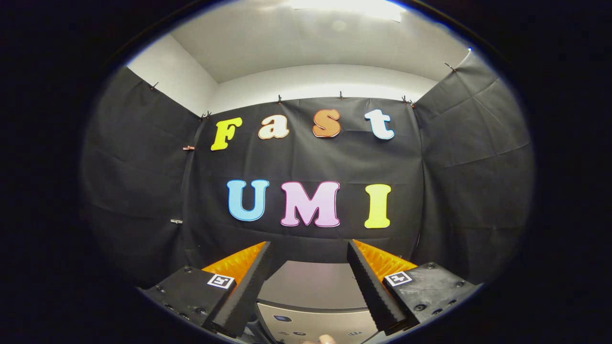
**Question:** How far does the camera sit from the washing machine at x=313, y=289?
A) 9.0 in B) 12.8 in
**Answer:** B)

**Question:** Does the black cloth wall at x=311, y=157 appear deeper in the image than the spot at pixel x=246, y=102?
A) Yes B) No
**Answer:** B)

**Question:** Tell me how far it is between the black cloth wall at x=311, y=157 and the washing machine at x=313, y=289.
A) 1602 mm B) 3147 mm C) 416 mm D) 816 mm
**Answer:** D)

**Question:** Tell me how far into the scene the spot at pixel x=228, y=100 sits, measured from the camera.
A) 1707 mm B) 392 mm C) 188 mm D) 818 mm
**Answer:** A)

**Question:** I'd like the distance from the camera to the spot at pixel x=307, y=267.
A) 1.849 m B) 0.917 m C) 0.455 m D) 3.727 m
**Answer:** C)

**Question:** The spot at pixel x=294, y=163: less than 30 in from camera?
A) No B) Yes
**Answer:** A)

